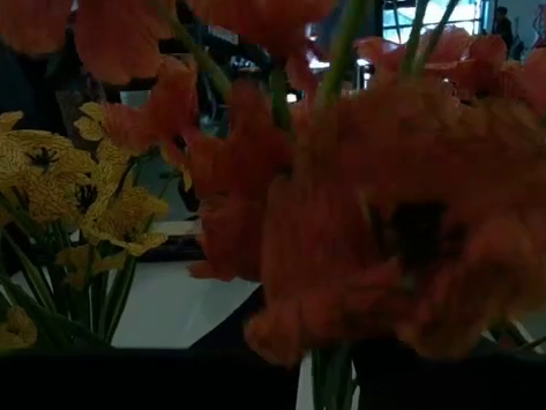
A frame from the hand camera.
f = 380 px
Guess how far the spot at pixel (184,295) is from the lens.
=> About 55.2 cm from the camera.
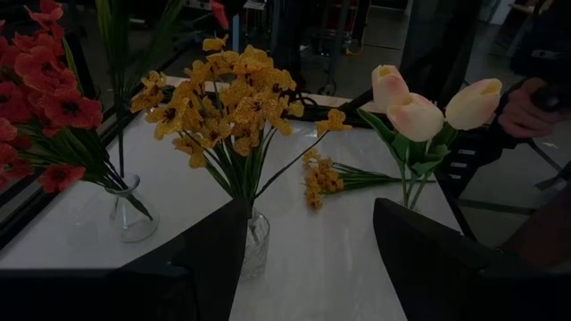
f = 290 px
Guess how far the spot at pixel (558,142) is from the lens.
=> About 271.5 cm from the camera.
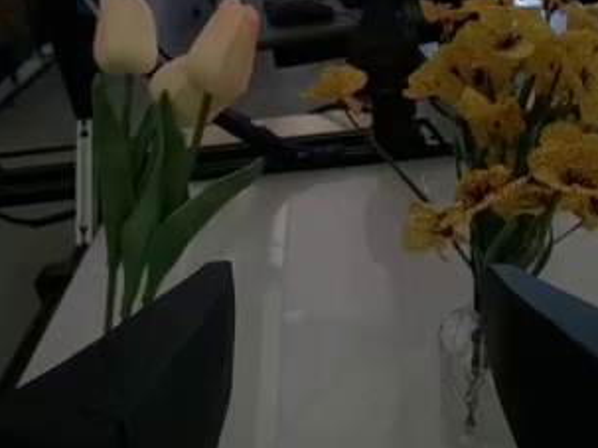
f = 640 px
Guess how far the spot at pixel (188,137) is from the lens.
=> About 32.8 cm from the camera.
